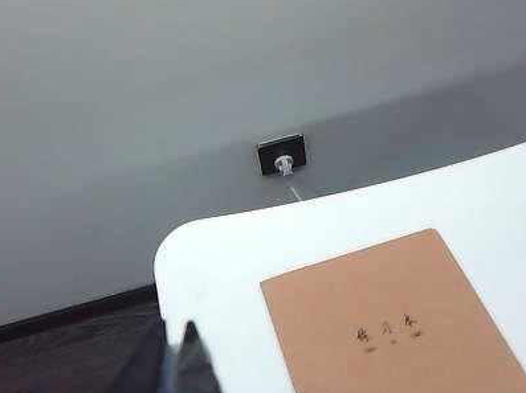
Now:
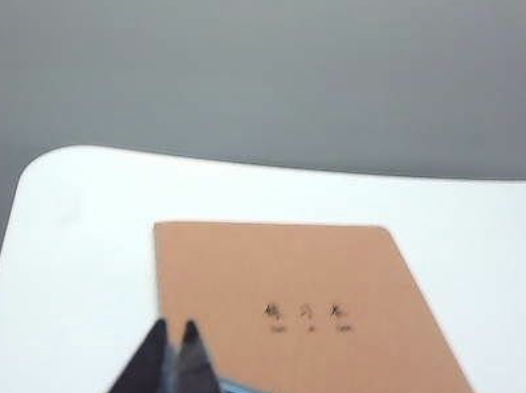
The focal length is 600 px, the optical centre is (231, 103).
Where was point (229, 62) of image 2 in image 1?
[273, 59]
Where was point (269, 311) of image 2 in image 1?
[360, 336]
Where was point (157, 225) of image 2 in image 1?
[262, 284]
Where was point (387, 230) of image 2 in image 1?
[436, 231]
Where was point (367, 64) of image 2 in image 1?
[395, 18]
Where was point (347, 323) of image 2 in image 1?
[418, 329]
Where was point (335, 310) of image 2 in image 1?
[408, 320]
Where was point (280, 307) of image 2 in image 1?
[367, 330]
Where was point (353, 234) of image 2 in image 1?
[409, 245]
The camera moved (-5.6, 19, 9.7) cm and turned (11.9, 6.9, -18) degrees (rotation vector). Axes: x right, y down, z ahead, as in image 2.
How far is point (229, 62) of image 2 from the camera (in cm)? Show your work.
Match in image 1: (273, 59)
Lens distortion: small
Without the rotation = (273, 59) rotated by (-11.9, -6.9, 18) degrees = (194, 186)
Parallax in y = 186 - 62 = 124 px
Pixels from centre = 186 - 103 = 83 px
Depth = (focal length * move down - pixels from centre * move ahead) / parallax = (600 * 19 - 83 * 9.7) / 124 = (11400 - 805.1) / 124 = 10594.9 / 124 = 85.4 cm
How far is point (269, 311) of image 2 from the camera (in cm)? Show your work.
Match in image 1: (360, 336)
Lens distortion: small
Without the rotation = (360, 336) rotated by (-11.9, -6.9, 18) degrees = (191, 510)
Parallax in y = 510 - 311 = 199 px
Pixels from centre = 510 - 103 = 407 px
Depth = (focal length * move down - pixels from centre * move ahead) / parallax = (600 * 19 - 407 * 9.7) / 199 = (11400 - 3947.9) / 199 = 7452.1 / 199 = 37.4 cm
